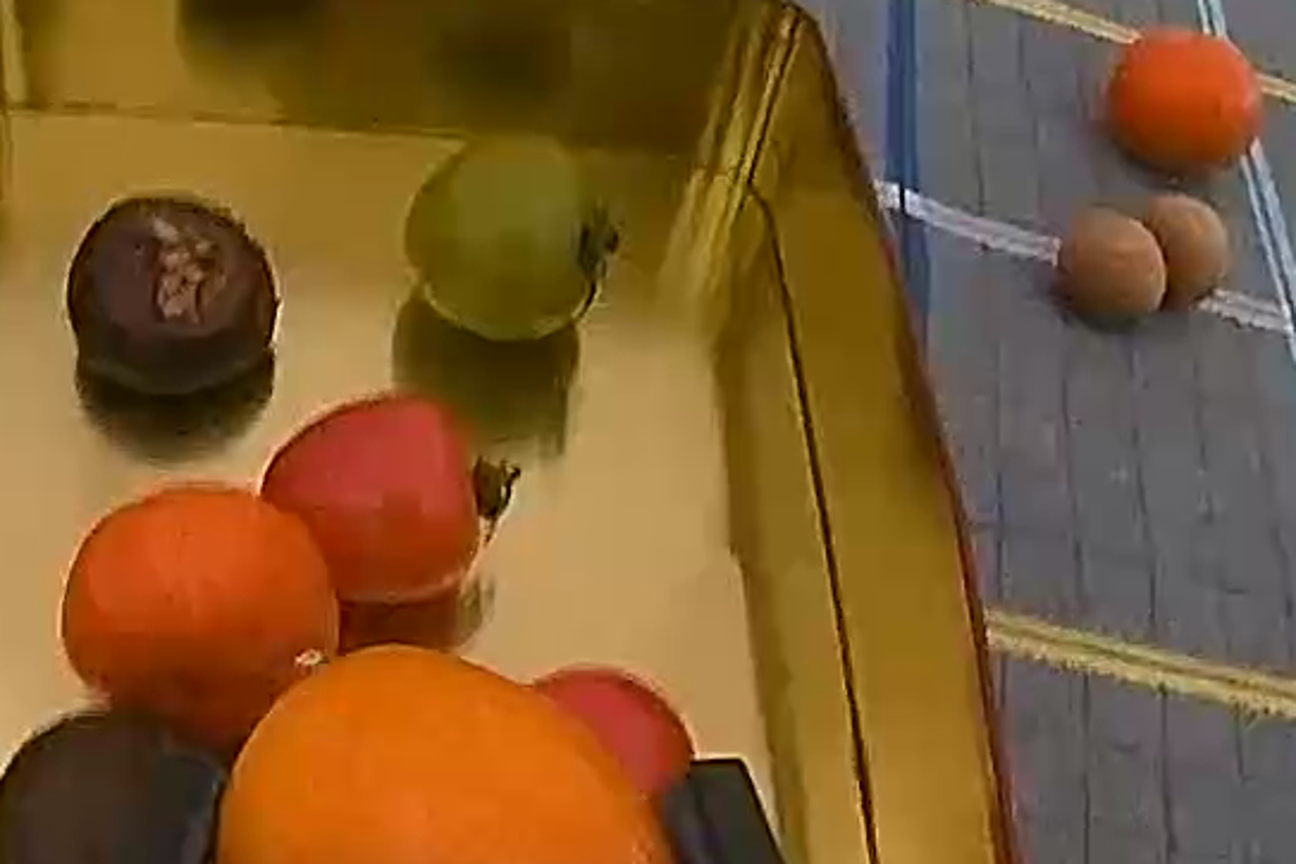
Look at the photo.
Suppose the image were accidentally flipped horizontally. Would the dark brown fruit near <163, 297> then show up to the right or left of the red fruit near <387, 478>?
Right.
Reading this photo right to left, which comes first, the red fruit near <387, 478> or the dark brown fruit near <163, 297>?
The red fruit.
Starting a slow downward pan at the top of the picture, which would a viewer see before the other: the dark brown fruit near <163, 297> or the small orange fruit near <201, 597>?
The dark brown fruit.
